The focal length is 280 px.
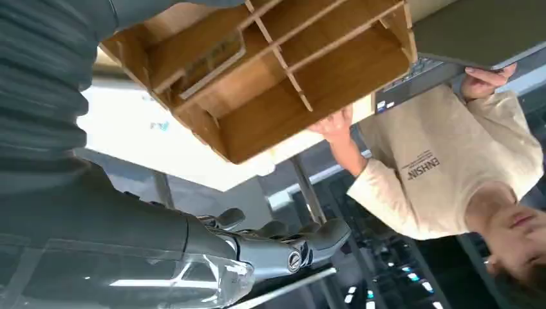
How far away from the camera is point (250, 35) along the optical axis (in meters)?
0.239

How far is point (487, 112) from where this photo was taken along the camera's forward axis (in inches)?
33.61

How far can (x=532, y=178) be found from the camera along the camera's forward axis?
0.797m

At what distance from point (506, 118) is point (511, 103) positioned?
2.18 inches

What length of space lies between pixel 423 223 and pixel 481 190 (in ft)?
0.599

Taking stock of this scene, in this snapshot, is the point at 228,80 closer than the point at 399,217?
Yes

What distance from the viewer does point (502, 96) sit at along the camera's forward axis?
0.862 m

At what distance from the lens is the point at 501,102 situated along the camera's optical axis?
85.3 cm

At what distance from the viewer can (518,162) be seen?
31.61 inches

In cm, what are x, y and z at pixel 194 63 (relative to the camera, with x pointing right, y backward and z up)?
(-6.3, -22.1, 7.4)

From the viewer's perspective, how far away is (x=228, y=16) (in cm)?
22.3

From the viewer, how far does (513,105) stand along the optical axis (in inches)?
33.72

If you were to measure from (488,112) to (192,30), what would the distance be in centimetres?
95.9

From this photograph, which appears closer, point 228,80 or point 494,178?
point 228,80

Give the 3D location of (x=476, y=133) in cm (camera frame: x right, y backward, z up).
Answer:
(61.3, -83.4, 6.9)

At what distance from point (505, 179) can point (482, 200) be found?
10.4 cm

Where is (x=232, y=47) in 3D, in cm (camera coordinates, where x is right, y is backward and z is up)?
(-3.1, -20.8, 8.2)

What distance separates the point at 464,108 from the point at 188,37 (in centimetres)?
92.5

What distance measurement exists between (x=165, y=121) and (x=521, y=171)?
0.958 metres

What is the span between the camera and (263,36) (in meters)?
0.230

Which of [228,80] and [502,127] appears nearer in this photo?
[228,80]
